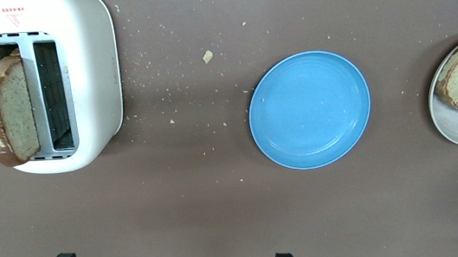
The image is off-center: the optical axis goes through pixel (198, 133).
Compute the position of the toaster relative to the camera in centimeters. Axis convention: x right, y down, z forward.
(-15.3, -11.8, 36.4)
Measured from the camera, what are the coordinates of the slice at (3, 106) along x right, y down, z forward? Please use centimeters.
(-19.4, -2.8, 33.1)
